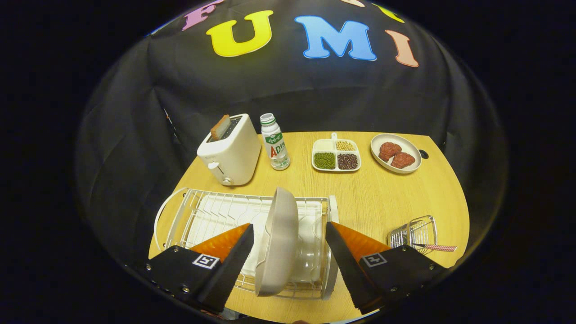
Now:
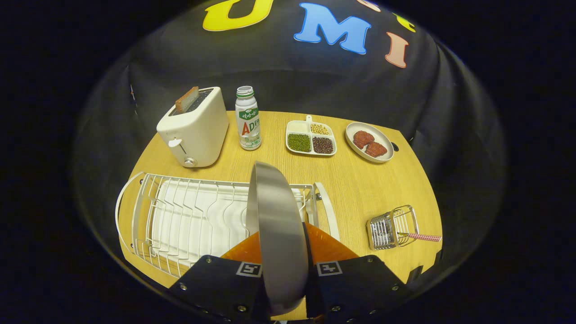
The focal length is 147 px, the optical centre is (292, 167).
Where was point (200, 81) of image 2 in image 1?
[230, 106]
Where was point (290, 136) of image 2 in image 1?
[316, 155]
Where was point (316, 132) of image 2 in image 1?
[341, 149]
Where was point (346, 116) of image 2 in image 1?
[372, 128]
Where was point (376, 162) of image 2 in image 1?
[402, 173]
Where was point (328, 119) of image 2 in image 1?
[354, 134]
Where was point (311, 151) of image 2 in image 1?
[336, 168]
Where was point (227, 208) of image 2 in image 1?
[254, 218]
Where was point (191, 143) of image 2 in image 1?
[228, 165]
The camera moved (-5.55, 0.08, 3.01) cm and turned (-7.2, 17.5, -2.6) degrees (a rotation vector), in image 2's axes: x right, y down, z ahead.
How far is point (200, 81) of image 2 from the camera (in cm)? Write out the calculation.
Same point in image 1: (230, 106)
Lens distortion: too large to triangulate
Depth by eye ≈ 40.5 cm
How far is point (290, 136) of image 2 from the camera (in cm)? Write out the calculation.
Same point in image 1: (316, 155)
Lens distortion: too large to triangulate
Depth by eye ≈ 43.6 cm
